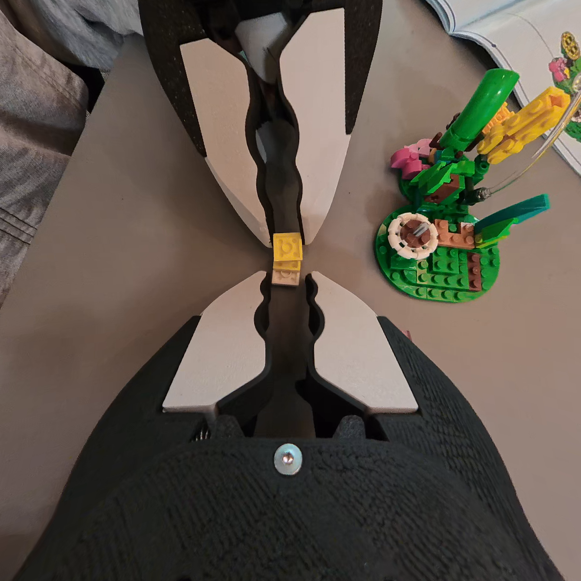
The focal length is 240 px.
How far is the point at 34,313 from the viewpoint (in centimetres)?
14.0

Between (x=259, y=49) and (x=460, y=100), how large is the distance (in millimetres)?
164

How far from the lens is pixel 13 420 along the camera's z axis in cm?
12.8

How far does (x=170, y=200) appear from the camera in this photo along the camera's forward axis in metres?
0.159

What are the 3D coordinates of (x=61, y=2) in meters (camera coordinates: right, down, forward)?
(-0.169, -0.213, 0.180)

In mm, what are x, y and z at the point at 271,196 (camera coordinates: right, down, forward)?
(-13, -63, 162)

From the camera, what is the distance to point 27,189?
0.560 feet

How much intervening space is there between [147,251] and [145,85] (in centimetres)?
12.8

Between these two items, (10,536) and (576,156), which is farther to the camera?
(576,156)

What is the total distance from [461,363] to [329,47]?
170mm

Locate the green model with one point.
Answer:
(440, 251)

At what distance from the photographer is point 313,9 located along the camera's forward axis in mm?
92

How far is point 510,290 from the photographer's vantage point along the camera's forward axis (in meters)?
0.155

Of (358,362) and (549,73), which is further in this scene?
(549,73)

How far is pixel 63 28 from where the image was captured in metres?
0.195

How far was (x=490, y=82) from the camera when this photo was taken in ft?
0.394

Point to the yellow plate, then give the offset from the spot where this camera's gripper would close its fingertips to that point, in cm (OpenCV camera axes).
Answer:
(287, 247), offset (-0.1, -1.6, -0.8)

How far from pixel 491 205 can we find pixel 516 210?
0.156 feet

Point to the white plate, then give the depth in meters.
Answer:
(285, 277), 0.142 meters

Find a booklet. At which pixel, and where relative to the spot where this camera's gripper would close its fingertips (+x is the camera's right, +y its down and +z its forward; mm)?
(518, 41), offset (174, -181, 40)

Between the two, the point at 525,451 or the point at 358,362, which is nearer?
the point at 358,362
